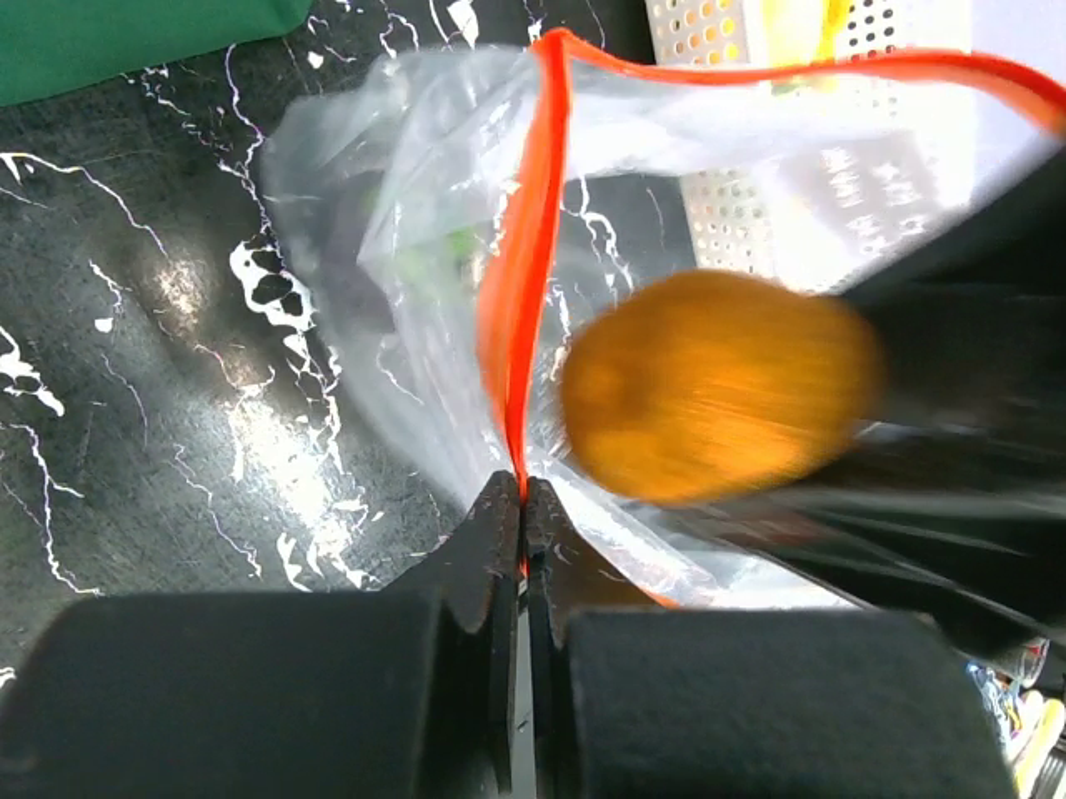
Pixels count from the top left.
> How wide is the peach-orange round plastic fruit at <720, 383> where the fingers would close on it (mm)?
Approximately 42 mm
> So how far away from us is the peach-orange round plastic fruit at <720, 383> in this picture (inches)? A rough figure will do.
Approximately 4 in
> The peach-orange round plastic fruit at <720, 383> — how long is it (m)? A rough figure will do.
Approximately 0.06 m
